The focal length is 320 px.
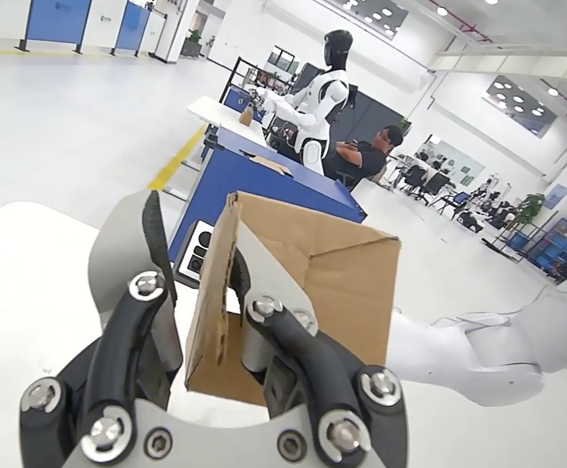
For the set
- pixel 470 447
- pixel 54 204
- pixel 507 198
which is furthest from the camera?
pixel 507 198

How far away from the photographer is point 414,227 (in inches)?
222.12

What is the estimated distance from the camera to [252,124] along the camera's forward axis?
8.301 feet

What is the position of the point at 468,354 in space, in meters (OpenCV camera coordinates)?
(0.237, 0.155, 0.450)

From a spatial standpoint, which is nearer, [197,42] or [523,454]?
[523,454]

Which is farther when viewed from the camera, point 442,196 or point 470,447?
point 442,196

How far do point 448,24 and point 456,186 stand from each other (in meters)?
3.728

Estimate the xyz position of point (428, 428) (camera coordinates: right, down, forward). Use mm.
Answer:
(761, 1025, 1797)

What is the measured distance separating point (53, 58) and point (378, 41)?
6932 millimetres

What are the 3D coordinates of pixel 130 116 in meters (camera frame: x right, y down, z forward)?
(-1.676, -1.311, 3.199)

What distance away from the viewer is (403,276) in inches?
137.03

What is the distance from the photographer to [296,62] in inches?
301.54

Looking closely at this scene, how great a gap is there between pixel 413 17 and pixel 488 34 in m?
1.755

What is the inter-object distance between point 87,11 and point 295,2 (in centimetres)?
498.8

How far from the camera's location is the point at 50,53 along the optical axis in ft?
11.607

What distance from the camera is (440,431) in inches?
72.08

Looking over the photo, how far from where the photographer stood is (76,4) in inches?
146.31

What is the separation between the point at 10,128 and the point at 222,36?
7.005 meters

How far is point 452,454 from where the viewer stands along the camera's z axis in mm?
1727

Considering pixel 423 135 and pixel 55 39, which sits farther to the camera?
pixel 423 135

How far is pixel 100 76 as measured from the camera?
3819 mm

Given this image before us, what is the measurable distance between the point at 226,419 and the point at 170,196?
2.056m

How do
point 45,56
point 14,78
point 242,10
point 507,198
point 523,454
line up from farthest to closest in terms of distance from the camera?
point 507,198
point 242,10
point 45,56
point 14,78
point 523,454
